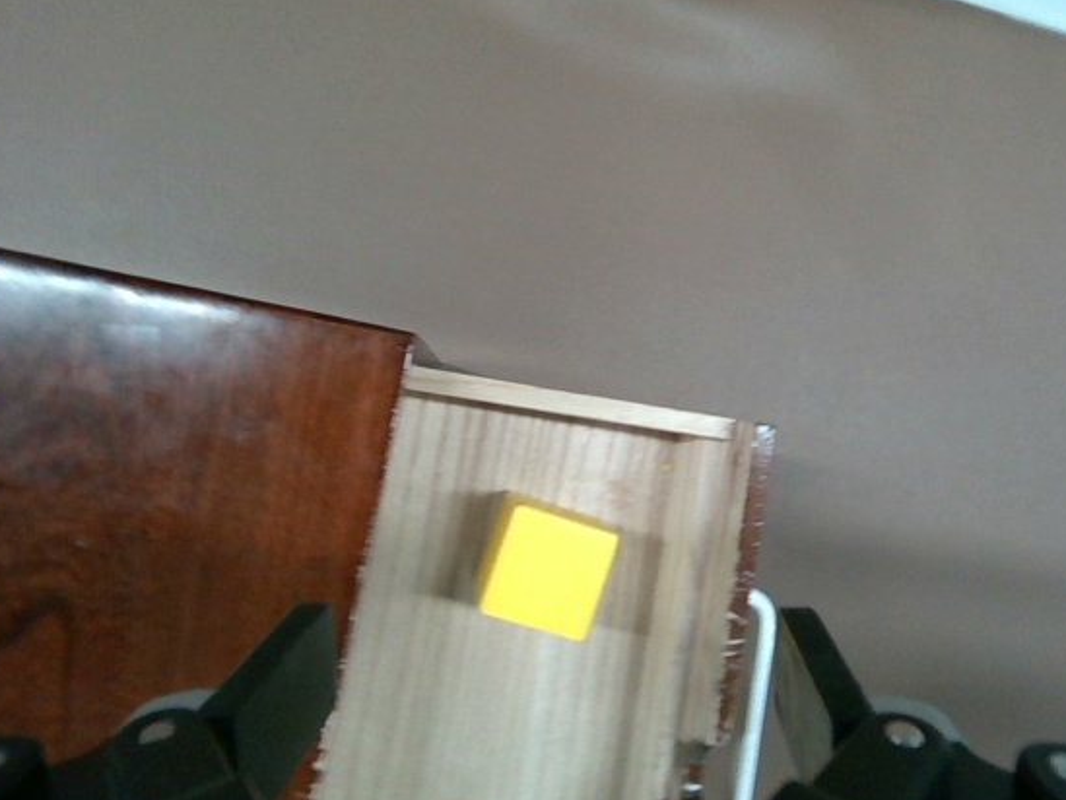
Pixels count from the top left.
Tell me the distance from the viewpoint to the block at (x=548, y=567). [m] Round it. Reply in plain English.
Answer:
Along the camera's viewing axis, the block at (x=548, y=567) is 0.33 metres out.
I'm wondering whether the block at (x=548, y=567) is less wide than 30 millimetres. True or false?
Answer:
False
